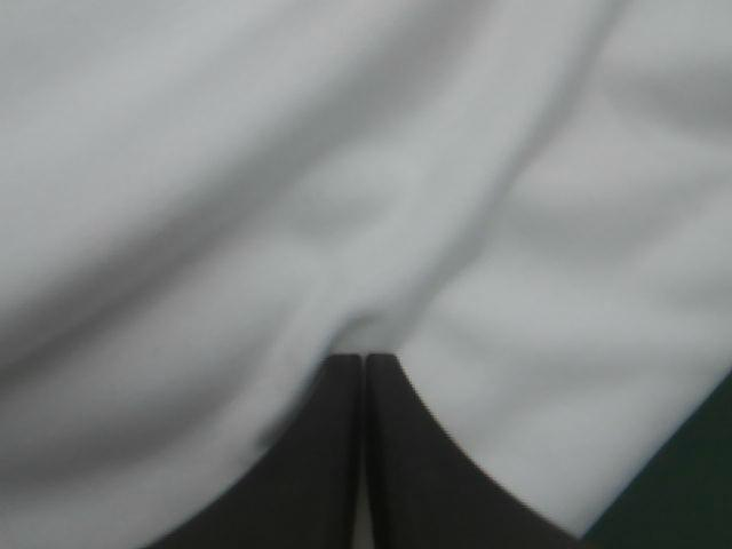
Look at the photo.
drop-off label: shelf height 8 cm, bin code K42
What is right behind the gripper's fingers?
A piece of wrinkled white fabric is right behind the gripper's fingers.
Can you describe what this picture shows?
It is a blurry close-up of creased white or light grey cloth filling most of the view, with dark gripper fingers at the bottom and a dark area in the lower right corner.
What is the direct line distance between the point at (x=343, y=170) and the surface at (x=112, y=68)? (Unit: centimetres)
5.1
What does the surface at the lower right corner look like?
It is a plain, very dark surface with a greenish tint.
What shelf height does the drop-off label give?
The label gives a shelf height of 8 cm.
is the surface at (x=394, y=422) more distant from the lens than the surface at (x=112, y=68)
no
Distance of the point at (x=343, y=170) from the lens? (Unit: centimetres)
12.8
